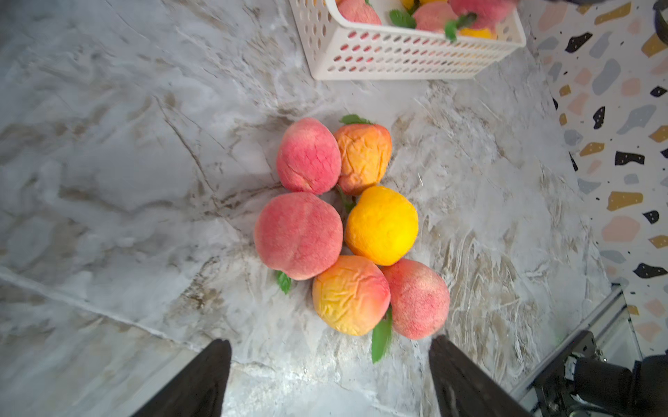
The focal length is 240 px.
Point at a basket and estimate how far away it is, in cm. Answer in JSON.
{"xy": [351, 51], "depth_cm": 24.0}
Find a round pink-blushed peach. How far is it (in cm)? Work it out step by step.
Position in the image: (297, 233)
Opposite edges: (259, 215), (339, 253)
Size in the image = sqrt((339 - 259)**2 + (253 - 215)**2) = 89 px
True size ~ 6.9 cm
Depth = focal length * true size / size in the image = 240 * 6.9 / 89 = 18.6 cm
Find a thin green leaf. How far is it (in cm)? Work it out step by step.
Position in the image: (402, 19)
Opposite edges: (389, 16), (416, 22)
Size in the image = sqrt((416 - 389)**2 + (22 - 16)**2) = 28 px
True size ~ 3.7 cm
Depth = focal length * true size / size in the image = 240 * 3.7 / 28 = 31.7 cm
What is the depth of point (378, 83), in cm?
32.0
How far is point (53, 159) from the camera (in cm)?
17.2
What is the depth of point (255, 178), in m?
0.230
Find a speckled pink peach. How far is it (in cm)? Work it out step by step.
Position in the image: (309, 155)
Opposite edges: (278, 151), (340, 159)
Size in the image = sqrt((340 - 278)**2 + (159 - 151)**2) = 63 px
True size ~ 5.5 cm
Depth = focal length * true size / size in the image = 240 * 5.5 / 63 = 21.0 cm
